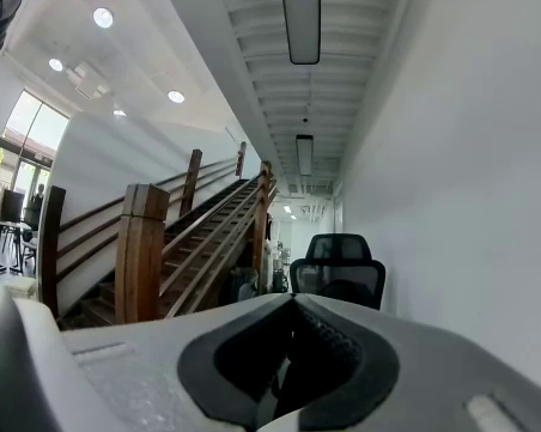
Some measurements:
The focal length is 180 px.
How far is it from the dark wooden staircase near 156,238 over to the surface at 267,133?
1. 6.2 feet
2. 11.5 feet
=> 1.
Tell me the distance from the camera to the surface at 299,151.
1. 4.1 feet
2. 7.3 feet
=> 2.
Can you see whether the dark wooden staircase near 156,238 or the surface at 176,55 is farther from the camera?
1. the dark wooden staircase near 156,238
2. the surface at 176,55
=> 2.
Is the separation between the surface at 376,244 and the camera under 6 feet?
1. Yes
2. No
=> 1.
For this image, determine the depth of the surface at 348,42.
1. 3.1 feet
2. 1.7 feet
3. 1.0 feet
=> 1.
